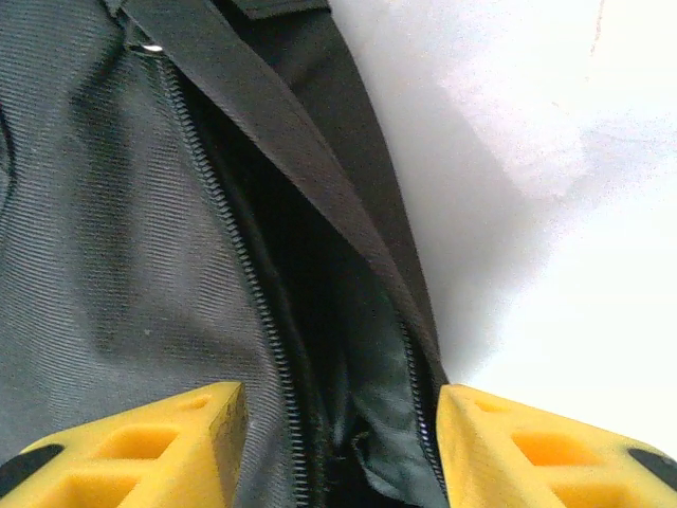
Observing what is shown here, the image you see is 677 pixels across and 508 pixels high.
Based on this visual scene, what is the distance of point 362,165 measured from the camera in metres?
0.152

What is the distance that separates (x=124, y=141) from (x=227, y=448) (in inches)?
5.15

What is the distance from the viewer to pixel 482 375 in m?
0.173

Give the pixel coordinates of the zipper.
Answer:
(255, 297)

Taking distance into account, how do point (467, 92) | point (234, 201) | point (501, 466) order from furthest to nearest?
point (467, 92) > point (234, 201) > point (501, 466)

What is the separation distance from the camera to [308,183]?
0.102 m

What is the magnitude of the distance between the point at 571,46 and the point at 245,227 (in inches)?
4.65

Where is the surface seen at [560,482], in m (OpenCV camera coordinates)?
(0.031, 0.032, 0.057)

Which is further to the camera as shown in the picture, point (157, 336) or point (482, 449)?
point (157, 336)

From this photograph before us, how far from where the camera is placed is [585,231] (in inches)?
5.56

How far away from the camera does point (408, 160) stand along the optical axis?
0.169 metres

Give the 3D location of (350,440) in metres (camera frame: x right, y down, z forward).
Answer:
(0.005, 0.069, 0.153)

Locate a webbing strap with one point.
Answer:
[287, 139]

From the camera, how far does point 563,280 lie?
0.487 ft

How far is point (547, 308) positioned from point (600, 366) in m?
0.027

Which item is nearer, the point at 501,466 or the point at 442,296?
the point at 501,466

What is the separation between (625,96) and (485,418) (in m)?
0.114

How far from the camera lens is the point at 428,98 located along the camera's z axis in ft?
0.523

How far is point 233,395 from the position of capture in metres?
0.083
